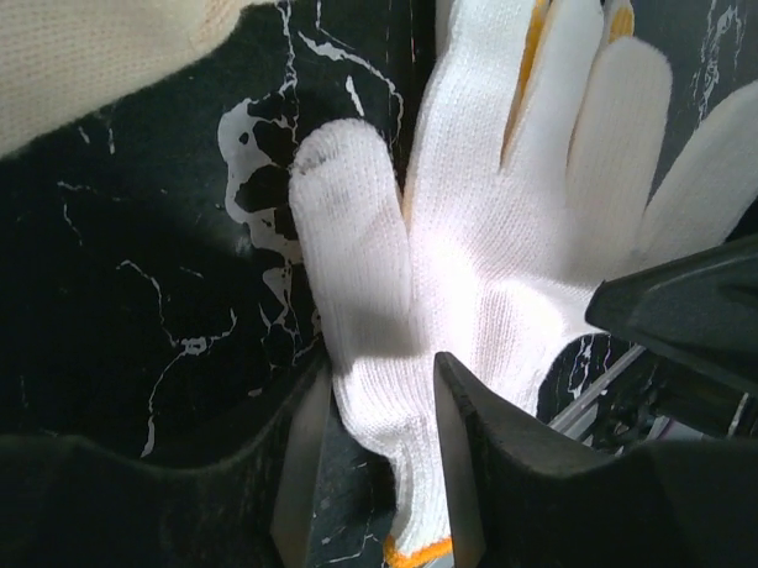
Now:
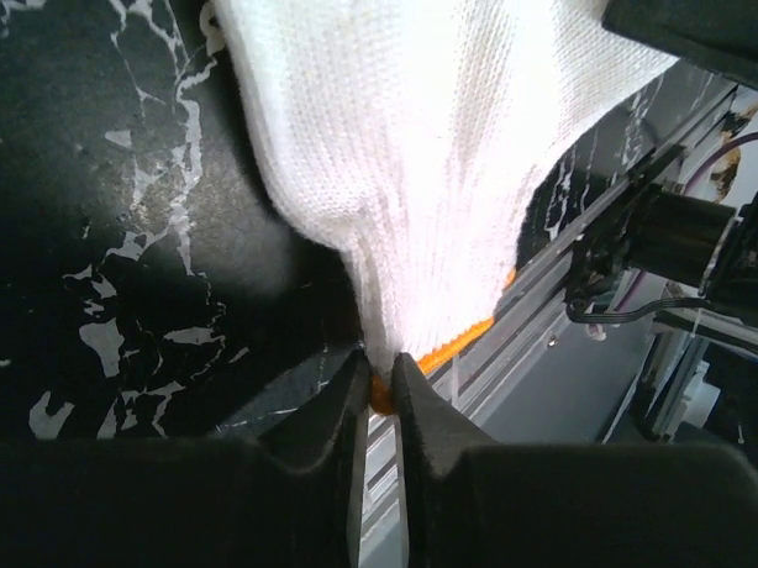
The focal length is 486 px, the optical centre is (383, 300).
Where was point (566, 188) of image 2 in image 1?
[587, 356]
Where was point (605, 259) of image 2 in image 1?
[630, 411]
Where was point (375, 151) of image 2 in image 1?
[420, 381]
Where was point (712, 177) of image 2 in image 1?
hidden
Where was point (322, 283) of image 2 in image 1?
[374, 461]
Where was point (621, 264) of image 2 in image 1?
[648, 413]
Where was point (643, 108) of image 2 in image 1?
hidden
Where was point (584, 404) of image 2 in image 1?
hidden
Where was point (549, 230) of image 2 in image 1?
[573, 391]
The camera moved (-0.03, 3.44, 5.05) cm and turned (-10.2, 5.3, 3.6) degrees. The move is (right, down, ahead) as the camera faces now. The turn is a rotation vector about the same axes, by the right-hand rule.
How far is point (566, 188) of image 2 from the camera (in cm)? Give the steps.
Same point in image 1: (587, 356)
Lens distortion: small
Without the rotation = (587, 356) rotated by (10.2, -5.3, -3.6) degrees = (536, 258)
Parallax in y = 258 - 188 = 70 px
Pixels from centre = 258 - 300 = -42 px
Depth = (focal length × move down - pixels from centre × move ahead) / parallax = (486 × 3.44 - (-42) × 5.05) / 70 = (1671.84 - (-212.1)) / 70 = 1883.94 / 70 = 26.9 cm
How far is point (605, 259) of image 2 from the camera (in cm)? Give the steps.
Same point in image 1: (630, 411)
Lens distortion: small
Without the rotation = (630, 411) rotated by (10.2, -5.3, -3.6) degrees = (575, 307)
Parallax in y = 307 - 259 = 48 px
Pixels from centre = 307 - 300 = 7 px
Depth = (focal length × move down - pixels from centre × move ahead) / parallax = (486 × 3.44 - 7 × 5.05) / 48 = (1671.84 - 35.35) / 48 = 1636.49 / 48 = 34.1 cm
